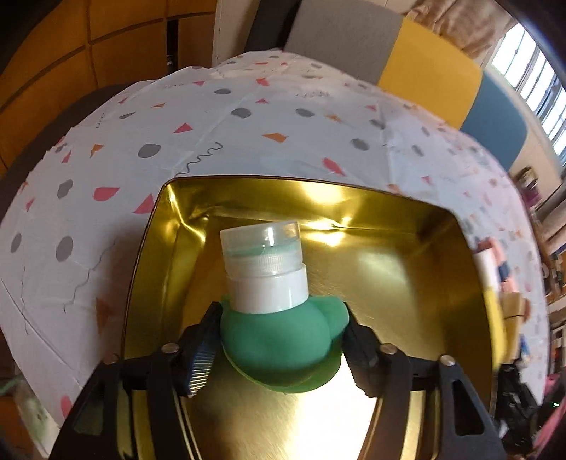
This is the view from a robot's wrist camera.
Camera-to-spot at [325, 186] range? 15.7 centimetres
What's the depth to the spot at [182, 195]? 15.0 centimetres
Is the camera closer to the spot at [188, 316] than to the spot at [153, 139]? Yes
